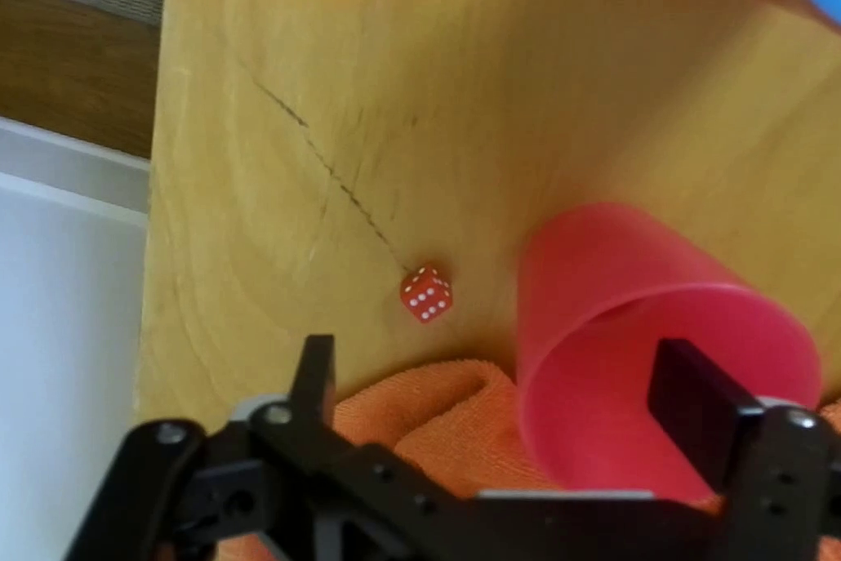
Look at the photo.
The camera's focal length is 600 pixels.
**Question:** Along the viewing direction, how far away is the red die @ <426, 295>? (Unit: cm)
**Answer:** 22.8 centimeters

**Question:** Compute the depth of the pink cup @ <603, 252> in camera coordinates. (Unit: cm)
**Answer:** 17.4 centimeters

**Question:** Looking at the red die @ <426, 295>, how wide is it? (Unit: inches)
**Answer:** 0.8 inches

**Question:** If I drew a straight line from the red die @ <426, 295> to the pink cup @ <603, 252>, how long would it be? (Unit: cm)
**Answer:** 7.3 centimeters

